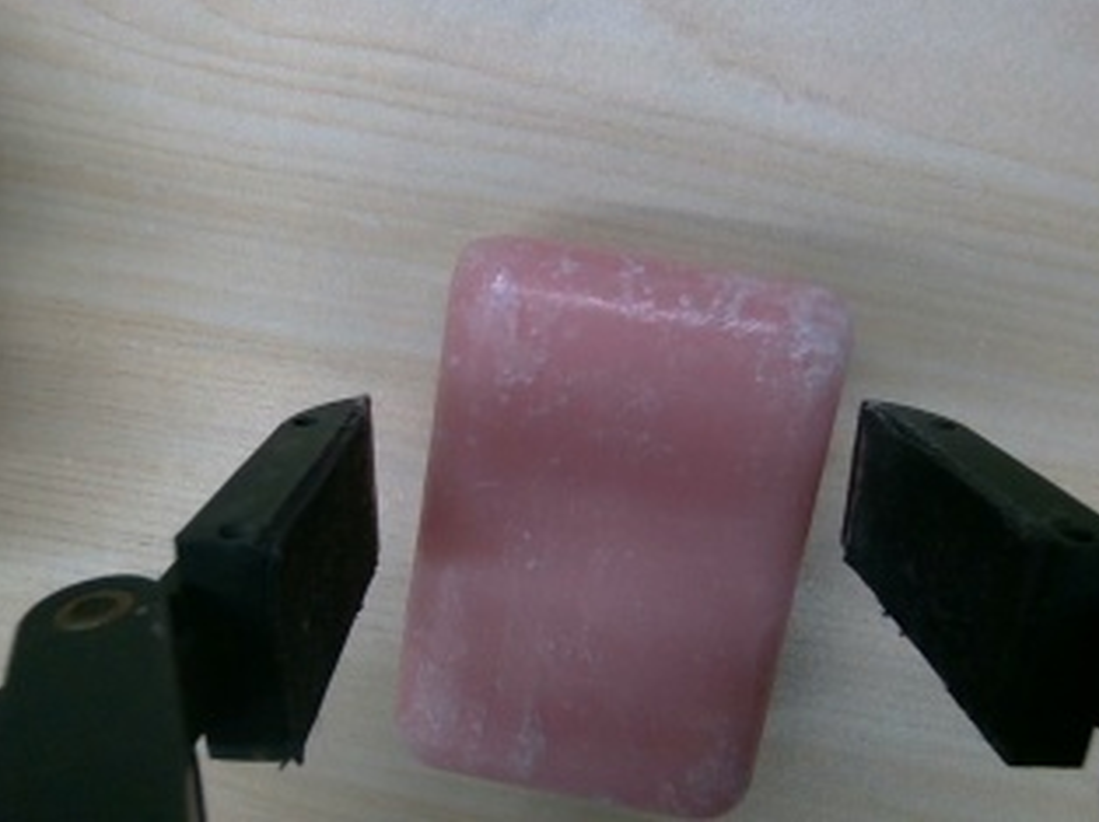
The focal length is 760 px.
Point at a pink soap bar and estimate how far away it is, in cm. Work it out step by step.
Pixel: (642, 379)
Edges: (425, 497), (798, 558)
Size in pixels = sqrt((798 - 425)^2 + (558 - 497)^2) = 378 px
Physical size ≈ 5.0 cm
Distance from the camera = focal length * physical size / size in pixels = 760 * 5.0 / 378 = 10.1 cm
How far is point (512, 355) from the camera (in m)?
0.098
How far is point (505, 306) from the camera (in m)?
0.098
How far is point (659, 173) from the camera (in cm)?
12.1
